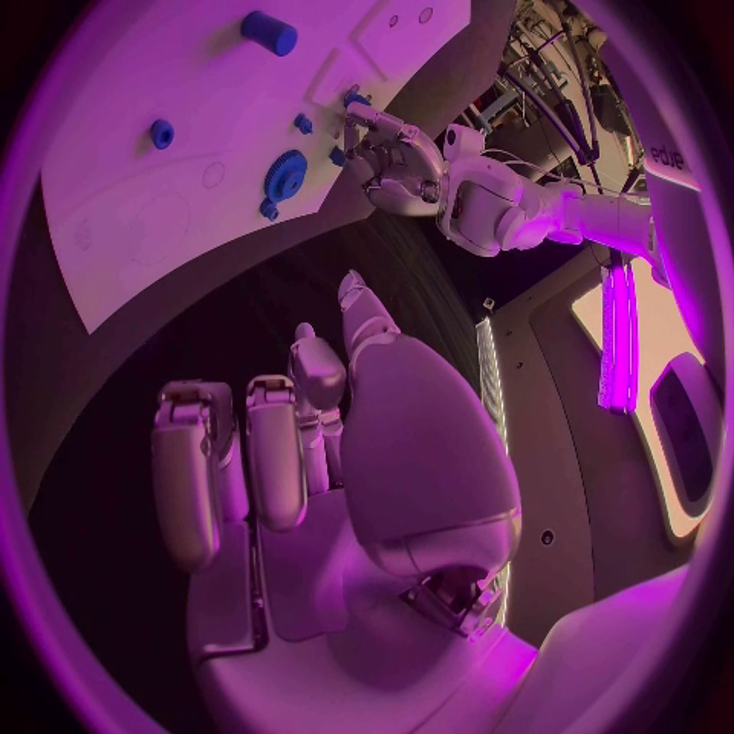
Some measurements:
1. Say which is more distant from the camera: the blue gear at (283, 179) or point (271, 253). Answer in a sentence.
Comparing how far the blue gear at (283, 179) and point (271, 253) are from the camera, the farther is point (271, 253).
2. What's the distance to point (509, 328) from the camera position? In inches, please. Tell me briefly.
In camera coordinates, point (509, 328) has a depth of 79.9in.
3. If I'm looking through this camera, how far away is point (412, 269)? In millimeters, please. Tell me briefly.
The estimated depth of point (412, 269) from the camera is 1671mm.
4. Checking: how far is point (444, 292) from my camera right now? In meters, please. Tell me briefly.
The estimated depth of point (444, 292) from the camera is 2.156m.
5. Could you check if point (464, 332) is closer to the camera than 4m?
yes
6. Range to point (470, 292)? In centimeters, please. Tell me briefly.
Looking through the camera, point (470, 292) is about 236.6cm away.
